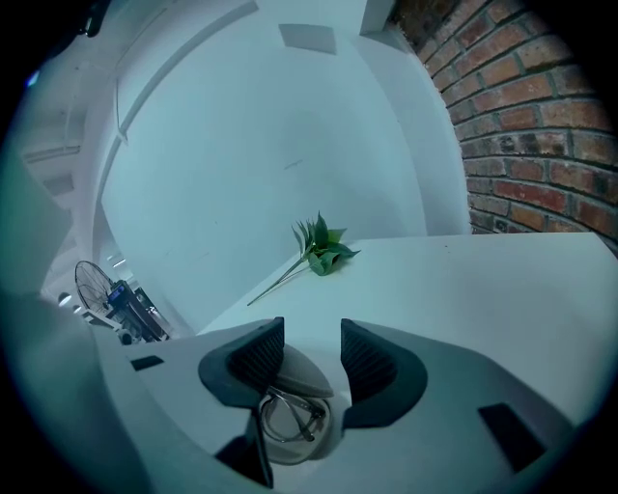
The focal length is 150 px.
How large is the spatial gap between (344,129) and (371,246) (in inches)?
18.06

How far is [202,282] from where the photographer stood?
0.83 meters

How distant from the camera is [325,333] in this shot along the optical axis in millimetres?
190

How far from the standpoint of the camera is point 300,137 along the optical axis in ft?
1.59

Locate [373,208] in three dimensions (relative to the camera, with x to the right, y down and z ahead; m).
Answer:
(0.253, -0.157, 0.563)

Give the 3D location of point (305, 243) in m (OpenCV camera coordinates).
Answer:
(-0.015, -0.009, 0.371)

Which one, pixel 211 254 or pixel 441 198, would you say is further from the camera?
pixel 211 254

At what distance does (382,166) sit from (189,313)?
1.72 meters

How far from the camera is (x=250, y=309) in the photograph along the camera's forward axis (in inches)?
12.86

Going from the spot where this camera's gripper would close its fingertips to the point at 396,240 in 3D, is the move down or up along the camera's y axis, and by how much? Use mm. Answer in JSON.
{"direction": "up", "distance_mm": 68}

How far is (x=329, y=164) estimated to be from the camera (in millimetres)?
517

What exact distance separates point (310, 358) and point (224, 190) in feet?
2.33

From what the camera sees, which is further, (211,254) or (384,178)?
(211,254)

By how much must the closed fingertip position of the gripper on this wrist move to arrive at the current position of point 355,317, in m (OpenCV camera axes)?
(0.070, 0.049, 0.086)

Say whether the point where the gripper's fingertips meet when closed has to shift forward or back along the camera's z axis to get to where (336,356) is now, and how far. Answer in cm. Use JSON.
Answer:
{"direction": "forward", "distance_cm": 4.6}

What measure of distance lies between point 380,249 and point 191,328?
182.0 centimetres

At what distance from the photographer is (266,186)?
1.868 ft

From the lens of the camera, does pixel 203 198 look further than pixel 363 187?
Yes

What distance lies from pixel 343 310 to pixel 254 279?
0.66 metres

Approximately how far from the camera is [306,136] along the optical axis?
1.580 feet

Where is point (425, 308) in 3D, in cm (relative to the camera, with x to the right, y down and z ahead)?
(14.5, 7.8, 15.0)

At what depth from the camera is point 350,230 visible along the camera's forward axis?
608 mm

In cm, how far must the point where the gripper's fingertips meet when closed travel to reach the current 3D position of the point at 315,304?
15.7

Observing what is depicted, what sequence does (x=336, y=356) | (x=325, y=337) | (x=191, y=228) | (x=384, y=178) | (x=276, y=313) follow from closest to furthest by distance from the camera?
(x=336, y=356)
(x=325, y=337)
(x=276, y=313)
(x=384, y=178)
(x=191, y=228)

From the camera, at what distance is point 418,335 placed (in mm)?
129

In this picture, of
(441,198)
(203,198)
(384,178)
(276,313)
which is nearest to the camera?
(276,313)

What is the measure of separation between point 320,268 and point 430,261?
213 mm
